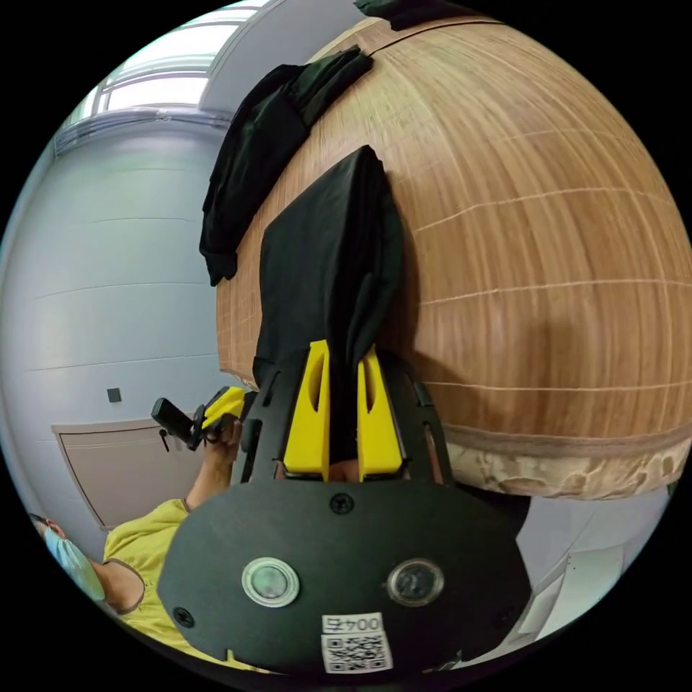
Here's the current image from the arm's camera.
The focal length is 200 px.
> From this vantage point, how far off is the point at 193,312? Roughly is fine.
1163 millimeters, roughly.
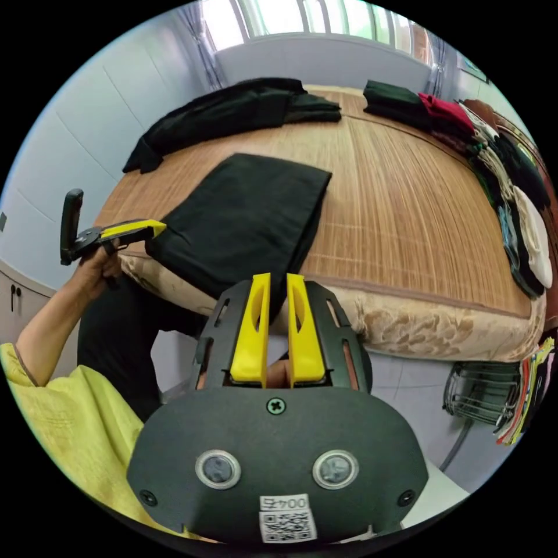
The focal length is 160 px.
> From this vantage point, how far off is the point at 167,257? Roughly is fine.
276 millimeters, roughly.
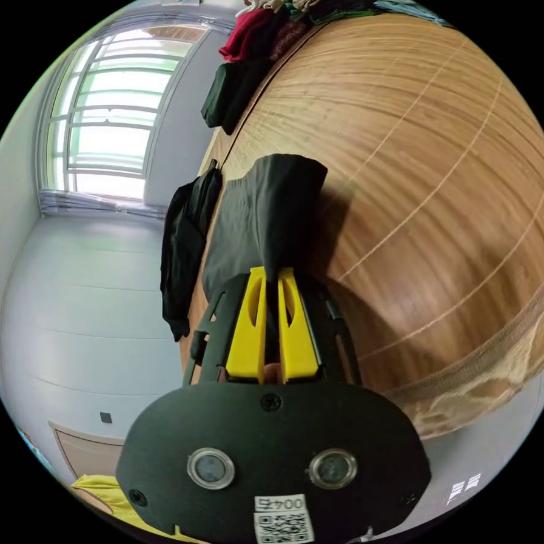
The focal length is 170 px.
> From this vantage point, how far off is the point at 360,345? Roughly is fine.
114 millimeters, roughly.
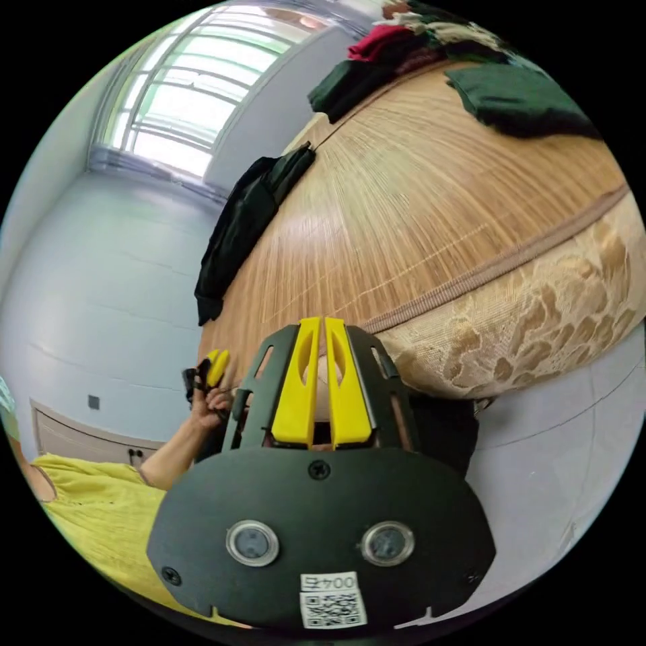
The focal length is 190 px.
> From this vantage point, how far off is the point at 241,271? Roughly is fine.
723 millimeters, roughly.
